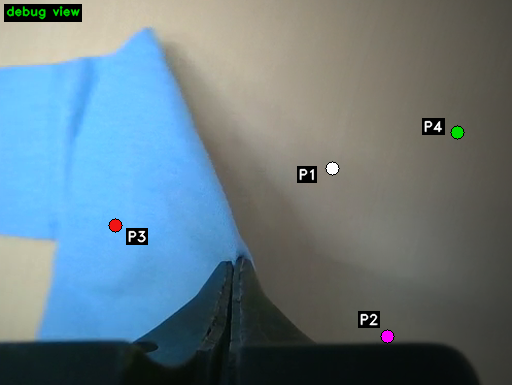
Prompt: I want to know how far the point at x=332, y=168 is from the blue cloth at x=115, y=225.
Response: Approx. 13.0 centimeters

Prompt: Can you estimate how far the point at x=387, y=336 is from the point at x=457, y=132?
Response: Approx. 11.6 centimeters

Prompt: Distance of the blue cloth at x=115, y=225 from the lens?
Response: Approx. 23.7 centimeters

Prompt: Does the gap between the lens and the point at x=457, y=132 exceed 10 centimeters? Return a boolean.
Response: True

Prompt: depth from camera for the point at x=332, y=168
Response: Approx. 23.2 centimeters

